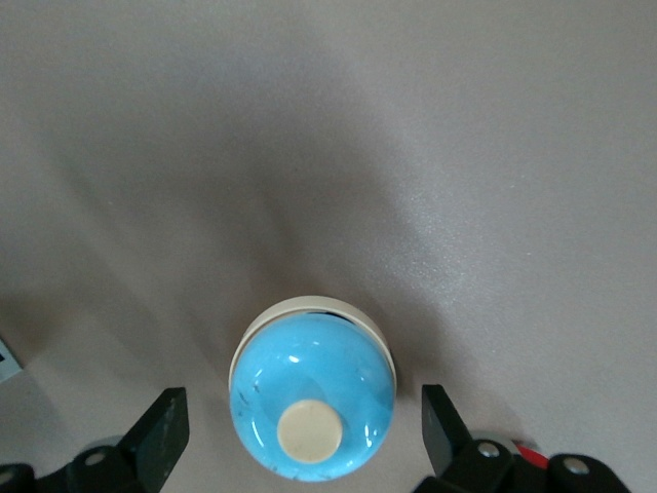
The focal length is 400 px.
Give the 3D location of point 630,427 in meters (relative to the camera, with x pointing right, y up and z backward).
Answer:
(0.123, -0.074, -0.162)

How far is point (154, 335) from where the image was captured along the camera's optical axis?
15.6 centimetres

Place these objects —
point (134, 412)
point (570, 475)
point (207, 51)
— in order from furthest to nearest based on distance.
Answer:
point (134, 412)
point (207, 51)
point (570, 475)

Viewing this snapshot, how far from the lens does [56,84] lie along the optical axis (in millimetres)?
142

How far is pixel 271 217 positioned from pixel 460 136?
0.249 ft

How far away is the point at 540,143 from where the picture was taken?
0.479 ft

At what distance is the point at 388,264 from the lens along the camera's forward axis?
15.2cm

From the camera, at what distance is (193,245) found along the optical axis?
0.496 feet

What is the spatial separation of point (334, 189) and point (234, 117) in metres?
0.045

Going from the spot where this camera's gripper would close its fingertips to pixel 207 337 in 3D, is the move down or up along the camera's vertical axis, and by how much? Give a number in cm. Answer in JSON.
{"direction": "up", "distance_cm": 2.5}

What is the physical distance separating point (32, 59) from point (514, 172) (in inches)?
7.07

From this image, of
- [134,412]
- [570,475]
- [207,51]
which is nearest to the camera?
[570,475]

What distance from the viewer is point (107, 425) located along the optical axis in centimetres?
16.2

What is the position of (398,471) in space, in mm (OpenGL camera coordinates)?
(28, -94, -165)

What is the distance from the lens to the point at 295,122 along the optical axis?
0.475ft

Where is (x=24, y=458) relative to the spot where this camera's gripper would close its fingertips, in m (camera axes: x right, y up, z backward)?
(-0.117, -0.028, 0.000)

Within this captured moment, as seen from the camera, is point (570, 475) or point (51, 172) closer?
point (570, 475)

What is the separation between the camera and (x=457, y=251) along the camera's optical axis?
0.152 metres

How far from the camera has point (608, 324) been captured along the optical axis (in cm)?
15.6

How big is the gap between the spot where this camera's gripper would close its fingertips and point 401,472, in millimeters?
53

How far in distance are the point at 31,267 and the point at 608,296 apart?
225 mm

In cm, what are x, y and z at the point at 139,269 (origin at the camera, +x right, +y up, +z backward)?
(-7.4, -0.8, -15.2)

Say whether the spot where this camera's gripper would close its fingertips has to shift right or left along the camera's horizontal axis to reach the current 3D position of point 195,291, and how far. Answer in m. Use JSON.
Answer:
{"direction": "left", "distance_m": 0.042}

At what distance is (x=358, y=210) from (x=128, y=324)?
10.1 cm

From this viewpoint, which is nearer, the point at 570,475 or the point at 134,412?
the point at 570,475

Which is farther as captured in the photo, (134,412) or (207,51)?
(134,412)
